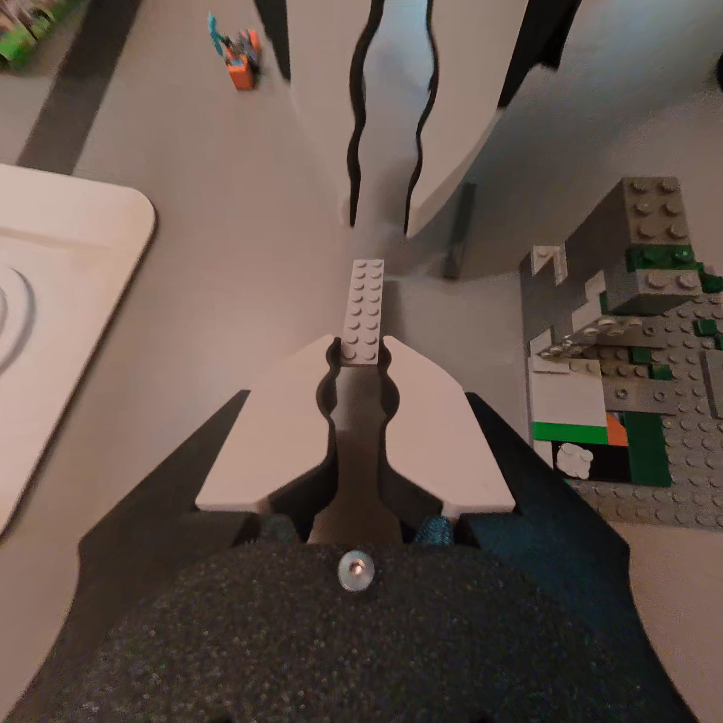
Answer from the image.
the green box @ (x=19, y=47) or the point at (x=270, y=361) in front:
The point at (x=270, y=361).
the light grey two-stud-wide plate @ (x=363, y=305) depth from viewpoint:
145 millimeters.
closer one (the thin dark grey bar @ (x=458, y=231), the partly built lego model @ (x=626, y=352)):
The partly built lego model.
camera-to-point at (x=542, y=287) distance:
143 millimeters.
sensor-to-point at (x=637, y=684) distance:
42 millimeters.
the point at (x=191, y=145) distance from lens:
211 millimeters.
